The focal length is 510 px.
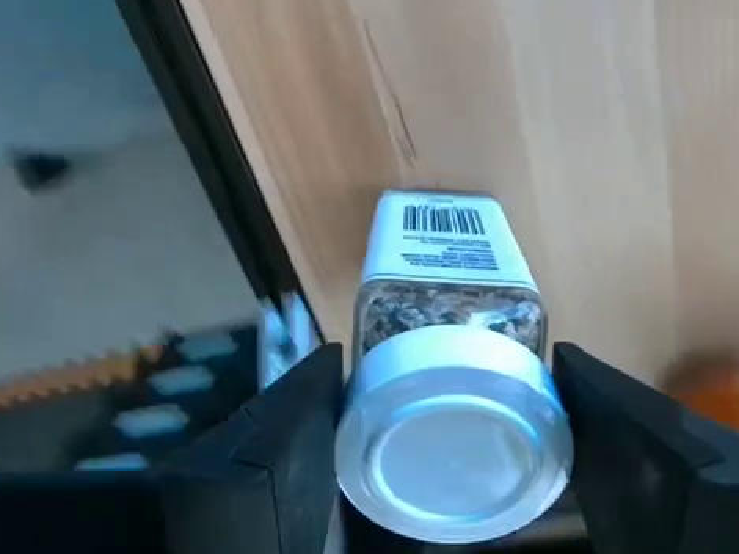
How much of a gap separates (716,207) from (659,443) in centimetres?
14.1

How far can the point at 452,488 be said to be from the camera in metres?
0.087

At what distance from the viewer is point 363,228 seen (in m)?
0.192

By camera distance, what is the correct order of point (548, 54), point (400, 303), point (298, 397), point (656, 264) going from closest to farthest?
point (298, 397)
point (400, 303)
point (548, 54)
point (656, 264)

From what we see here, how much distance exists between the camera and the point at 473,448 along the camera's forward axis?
84mm

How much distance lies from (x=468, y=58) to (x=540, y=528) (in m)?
0.207

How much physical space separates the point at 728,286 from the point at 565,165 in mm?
78

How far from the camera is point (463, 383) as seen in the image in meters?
0.082

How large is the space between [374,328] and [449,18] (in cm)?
10.7

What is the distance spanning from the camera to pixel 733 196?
16.4cm

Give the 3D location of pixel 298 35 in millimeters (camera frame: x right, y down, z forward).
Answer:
(-22, -78, 165)

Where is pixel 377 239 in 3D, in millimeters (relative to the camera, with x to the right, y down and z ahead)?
(2, -10, 135)

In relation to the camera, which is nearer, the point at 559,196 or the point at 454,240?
the point at 454,240

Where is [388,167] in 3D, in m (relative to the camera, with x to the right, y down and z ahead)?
(0.007, -0.039, 0.180)

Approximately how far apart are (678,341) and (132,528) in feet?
0.684

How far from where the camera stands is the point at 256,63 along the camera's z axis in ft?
0.562

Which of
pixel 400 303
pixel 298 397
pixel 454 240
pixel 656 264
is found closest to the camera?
pixel 298 397

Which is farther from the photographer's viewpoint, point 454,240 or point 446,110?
point 446,110

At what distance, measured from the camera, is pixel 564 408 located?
0.087 metres

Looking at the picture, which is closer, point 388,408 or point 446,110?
point 388,408

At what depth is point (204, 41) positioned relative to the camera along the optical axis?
0.171 m

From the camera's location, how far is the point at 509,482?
0.281 feet

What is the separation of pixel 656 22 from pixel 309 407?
152 millimetres
